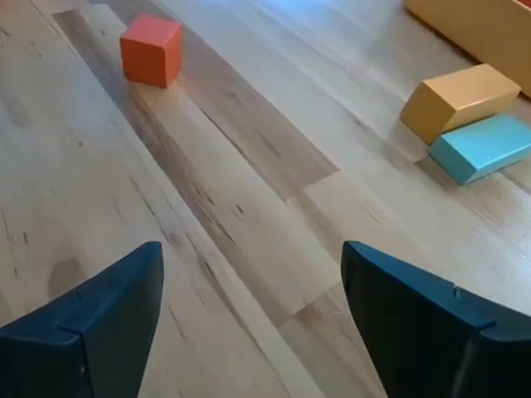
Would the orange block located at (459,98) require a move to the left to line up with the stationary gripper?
Yes.

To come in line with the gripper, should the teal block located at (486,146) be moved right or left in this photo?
Left.

